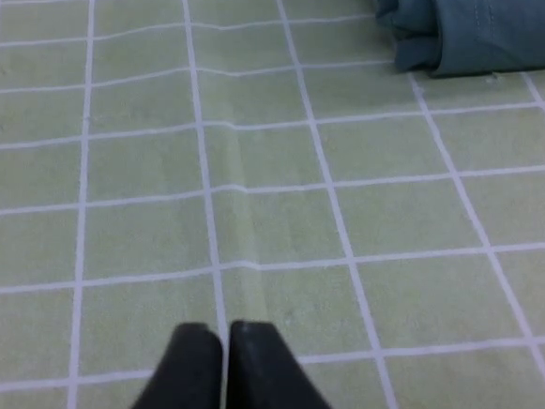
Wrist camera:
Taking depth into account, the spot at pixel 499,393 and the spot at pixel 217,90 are 17.4 centimeters apart.
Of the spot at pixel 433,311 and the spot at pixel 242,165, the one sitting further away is the spot at pixel 242,165.
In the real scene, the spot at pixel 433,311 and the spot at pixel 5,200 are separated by 16.1 centimeters, point to point.
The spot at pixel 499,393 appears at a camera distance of 25.9 centimeters.
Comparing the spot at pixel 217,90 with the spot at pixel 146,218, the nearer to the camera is the spot at pixel 146,218.
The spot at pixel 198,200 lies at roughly 31.6 centimeters from the camera.
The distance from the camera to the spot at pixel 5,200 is 31.5 centimeters.
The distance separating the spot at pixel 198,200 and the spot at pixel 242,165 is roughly 2.6 centimeters.
